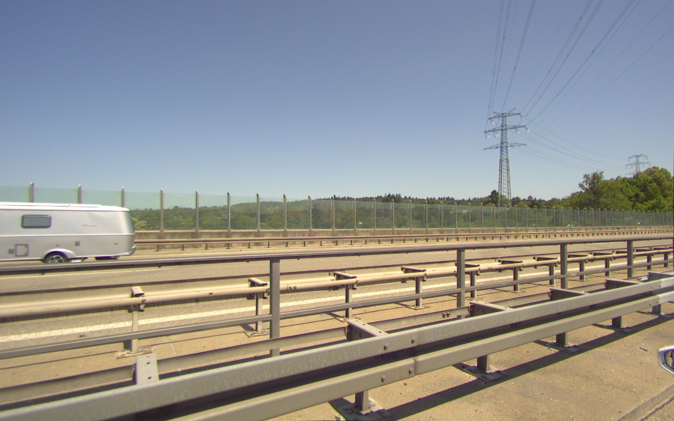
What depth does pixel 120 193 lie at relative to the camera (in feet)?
65.1

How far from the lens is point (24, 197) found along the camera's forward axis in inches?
704

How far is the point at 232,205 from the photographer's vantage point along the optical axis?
75.8 ft

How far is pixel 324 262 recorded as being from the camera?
13187 millimetres

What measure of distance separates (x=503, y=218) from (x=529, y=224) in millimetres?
4974

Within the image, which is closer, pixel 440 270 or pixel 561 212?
pixel 440 270

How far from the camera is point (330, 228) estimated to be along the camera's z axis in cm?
2691

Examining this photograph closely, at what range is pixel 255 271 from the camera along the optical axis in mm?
11072

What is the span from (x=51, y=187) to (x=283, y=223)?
525 inches

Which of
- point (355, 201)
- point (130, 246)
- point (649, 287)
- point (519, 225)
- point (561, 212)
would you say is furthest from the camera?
point (561, 212)

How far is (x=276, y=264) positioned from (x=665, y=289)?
1041cm

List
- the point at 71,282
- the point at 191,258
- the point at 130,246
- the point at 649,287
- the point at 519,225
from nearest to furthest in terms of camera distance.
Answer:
the point at 649,287
the point at 71,282
the point at 130,246
the point at 191,258
the point at 519,225

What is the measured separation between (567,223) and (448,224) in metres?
22.8

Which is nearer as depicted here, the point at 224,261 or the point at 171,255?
the point at 224,261

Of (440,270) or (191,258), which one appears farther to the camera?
(191,258)

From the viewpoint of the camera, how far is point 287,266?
38.8 feet

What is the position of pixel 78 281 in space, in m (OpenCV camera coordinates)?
(-6.65, 1.69, 8.81)

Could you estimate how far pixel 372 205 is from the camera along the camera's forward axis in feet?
96.2

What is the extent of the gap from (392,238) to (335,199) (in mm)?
6032

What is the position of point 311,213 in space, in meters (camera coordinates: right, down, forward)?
(-2.15, 0.02, 26.24)

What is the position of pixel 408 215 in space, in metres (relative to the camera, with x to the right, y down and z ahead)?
(6.32, 0.19, 31.65)

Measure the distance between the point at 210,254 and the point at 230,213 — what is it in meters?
6.07

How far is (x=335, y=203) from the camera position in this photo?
27195 mm
